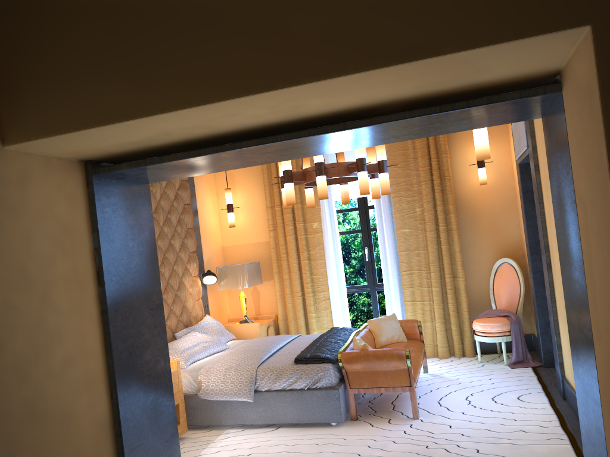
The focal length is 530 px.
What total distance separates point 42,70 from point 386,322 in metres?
4.28

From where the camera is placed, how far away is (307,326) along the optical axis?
22.8 feet

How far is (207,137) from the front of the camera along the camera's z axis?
9.07 ft

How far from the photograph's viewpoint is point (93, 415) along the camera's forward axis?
282 cm

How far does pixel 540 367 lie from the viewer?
558 centimetres

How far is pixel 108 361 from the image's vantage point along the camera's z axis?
2980 millimetres

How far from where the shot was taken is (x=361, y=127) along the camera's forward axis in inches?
101

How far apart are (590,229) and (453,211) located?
14.1 feet

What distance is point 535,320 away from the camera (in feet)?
18.7

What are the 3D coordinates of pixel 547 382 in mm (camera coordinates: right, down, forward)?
(2312, 1367, 5031)

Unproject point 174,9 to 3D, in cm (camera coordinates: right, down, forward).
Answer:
(-54, -96, 220)

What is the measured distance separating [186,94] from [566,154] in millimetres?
1690

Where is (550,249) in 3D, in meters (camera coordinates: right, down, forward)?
(2.08, 0.08, 4.48)

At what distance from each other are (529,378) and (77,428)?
4226 mm

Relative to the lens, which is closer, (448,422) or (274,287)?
(448,422)

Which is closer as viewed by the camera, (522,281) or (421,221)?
(522,281)

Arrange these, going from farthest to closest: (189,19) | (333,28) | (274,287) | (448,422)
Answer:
(274,287)
(448,422)
(189,19)
(333,28)

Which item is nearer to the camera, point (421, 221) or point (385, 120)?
point (385, 120)

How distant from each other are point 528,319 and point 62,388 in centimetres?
536

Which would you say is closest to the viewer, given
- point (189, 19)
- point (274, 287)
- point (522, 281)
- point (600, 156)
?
point (600, 156)

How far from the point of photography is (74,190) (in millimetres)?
2894

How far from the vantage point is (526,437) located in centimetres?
381

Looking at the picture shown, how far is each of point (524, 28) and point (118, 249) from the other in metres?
2.41
